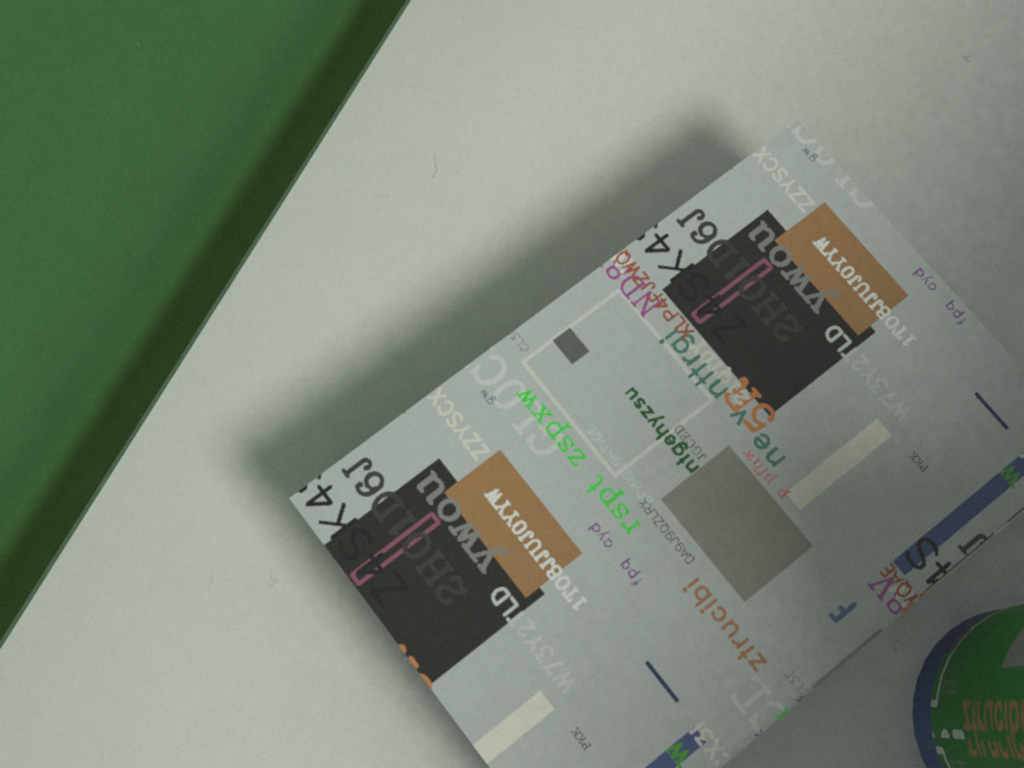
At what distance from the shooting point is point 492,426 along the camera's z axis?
32.7 centimetres

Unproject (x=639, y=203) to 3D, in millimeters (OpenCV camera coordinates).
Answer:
(38, -54, 379)

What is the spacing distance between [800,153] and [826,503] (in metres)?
0.10

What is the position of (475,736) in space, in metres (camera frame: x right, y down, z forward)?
(-0.009, 0.086, 0.308)

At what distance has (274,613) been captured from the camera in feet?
1.14

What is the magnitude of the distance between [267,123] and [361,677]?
17.6 centimetres

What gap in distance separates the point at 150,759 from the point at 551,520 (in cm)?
12.6

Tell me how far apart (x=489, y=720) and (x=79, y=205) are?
16.3 cm

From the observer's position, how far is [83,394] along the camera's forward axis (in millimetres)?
373

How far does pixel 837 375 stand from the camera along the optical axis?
1.088 ft

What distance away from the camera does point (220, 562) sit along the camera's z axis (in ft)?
1.15

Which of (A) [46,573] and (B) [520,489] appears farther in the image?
(A) [46,573]

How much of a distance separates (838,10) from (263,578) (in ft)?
0.81

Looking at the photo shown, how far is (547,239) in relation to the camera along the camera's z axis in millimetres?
376

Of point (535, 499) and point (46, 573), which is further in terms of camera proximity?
point (46, 573)

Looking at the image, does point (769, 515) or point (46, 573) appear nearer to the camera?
point (769, 515)

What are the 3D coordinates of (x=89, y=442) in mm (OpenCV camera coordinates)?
(-132, 18, 395)

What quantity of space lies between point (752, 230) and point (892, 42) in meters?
0.10

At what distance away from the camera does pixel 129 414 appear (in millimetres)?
414

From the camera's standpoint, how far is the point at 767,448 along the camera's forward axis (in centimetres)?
32.6

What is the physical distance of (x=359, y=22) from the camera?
43.3cm
